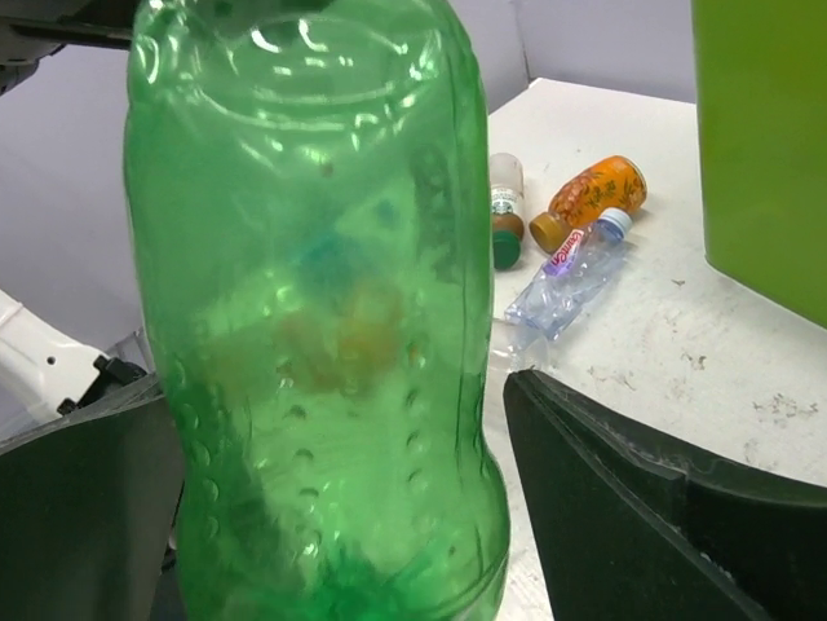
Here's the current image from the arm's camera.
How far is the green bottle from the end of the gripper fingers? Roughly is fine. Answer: I estimate 8 cm.
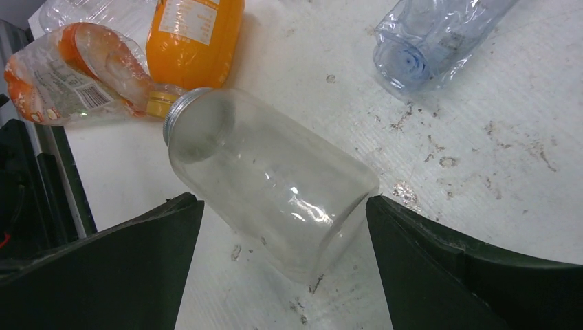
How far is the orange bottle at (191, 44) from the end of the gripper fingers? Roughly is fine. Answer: I estimate 13 cm.
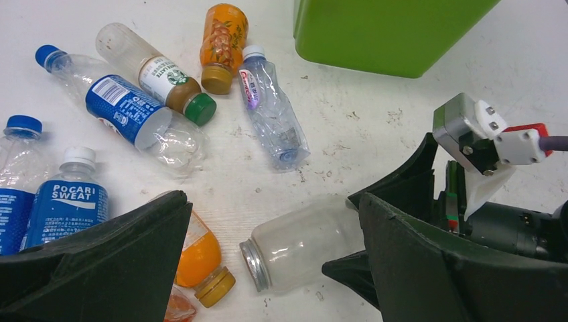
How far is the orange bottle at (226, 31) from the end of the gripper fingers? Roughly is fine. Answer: I estimate 31 cm.
